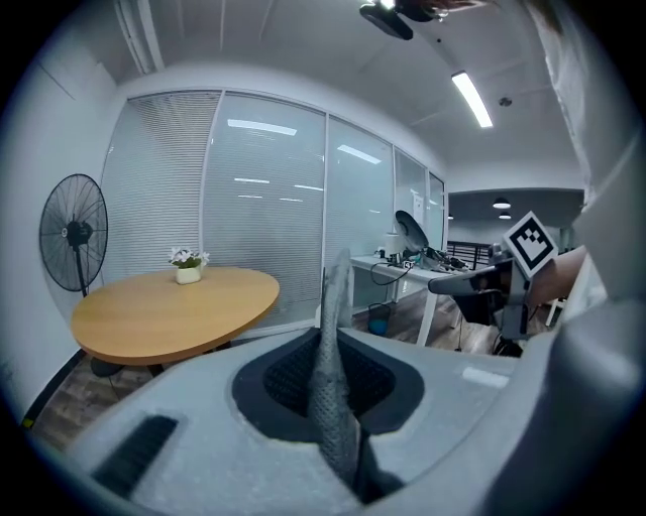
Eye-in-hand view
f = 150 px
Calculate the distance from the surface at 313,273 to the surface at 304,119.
1.6 metres

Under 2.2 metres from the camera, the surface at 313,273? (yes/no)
yes

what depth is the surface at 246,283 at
0.7 metres

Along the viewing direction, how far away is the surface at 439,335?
1.3 metres

